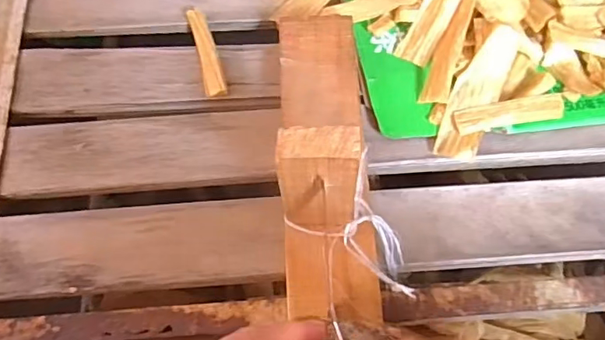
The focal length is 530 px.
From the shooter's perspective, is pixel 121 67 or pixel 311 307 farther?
pixel 121 67

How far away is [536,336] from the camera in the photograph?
41.5 centimetres

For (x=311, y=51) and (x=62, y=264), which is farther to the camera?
(x=311, y=51)

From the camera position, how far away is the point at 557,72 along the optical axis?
420 mm

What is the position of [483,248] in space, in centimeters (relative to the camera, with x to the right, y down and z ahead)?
(12.7, 5.5, 37.1)

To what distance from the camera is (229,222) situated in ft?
1.21

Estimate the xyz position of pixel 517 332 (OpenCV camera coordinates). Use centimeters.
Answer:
(16.9, 12.8, 41.6)

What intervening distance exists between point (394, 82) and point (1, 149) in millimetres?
303

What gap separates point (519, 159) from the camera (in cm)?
40.7

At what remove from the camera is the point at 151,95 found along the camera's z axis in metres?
0.42

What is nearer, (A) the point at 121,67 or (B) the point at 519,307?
(B) the point at 519,307

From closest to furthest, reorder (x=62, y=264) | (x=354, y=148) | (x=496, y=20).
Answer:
(x=354, y=148), (x=62, y=264), (x=496, y=20)

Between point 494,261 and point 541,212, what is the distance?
0.175 ft

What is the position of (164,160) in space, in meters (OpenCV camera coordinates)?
(-0.103, -0.007, 0.390)

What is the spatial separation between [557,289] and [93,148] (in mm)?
348

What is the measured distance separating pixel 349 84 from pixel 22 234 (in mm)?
257

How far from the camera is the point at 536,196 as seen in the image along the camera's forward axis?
15.28 inches

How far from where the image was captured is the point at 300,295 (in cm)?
33.0

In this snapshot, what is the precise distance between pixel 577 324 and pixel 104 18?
0.48 meters

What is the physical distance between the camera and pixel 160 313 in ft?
1.14

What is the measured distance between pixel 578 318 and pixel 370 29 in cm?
30.8

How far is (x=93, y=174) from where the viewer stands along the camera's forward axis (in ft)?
1.26

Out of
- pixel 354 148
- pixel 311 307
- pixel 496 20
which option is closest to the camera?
pixel 354 148
